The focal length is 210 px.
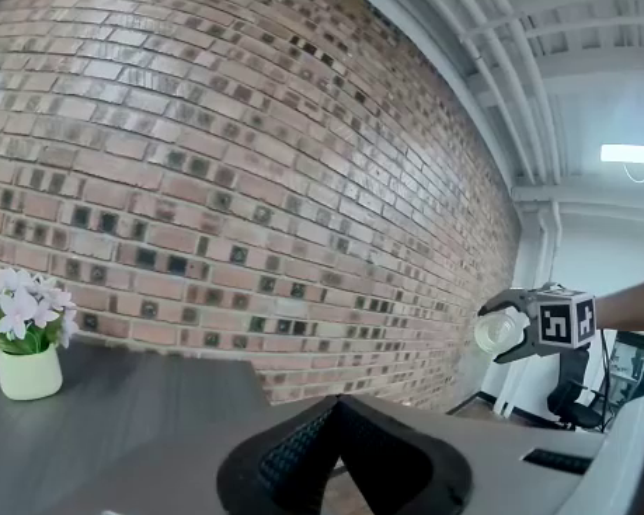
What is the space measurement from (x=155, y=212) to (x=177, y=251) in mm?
108

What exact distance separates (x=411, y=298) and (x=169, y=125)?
108.3cm

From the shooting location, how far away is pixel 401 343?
94.1 cm

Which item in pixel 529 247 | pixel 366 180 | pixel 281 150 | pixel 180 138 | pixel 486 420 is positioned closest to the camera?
pixel 180 138

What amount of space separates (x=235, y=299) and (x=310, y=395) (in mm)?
464

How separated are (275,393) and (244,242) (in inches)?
19.77

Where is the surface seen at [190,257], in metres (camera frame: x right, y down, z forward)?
(-0.326, -0.006, 0.488)

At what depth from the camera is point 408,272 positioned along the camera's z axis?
90.9 centimetres

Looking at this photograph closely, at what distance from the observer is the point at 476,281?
1.37 meters

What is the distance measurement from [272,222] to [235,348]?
0.37 meters

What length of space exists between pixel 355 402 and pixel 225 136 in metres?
0.63

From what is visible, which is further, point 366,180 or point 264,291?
point 366,180

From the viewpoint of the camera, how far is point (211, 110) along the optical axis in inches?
18.72

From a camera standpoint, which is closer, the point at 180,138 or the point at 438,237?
the point at 180,138

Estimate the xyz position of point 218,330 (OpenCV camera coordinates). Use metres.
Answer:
(-0.285, 0.192, 0.528)

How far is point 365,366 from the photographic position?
0.83 m

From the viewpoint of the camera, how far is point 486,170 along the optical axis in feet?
4.36

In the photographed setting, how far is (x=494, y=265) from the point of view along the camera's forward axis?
62.38 inches

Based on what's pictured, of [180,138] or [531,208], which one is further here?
[531,208]

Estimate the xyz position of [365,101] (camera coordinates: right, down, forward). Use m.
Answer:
(0.151, -0.594, 0.711)

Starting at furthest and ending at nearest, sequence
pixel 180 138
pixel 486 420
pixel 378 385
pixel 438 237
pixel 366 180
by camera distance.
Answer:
pixel 486 420
pixel 438 237
pixel 378 385
pixel 366 180
pixel 180 138

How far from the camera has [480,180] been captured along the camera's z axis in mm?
1268

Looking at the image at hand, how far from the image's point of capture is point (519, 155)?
4.460 feet
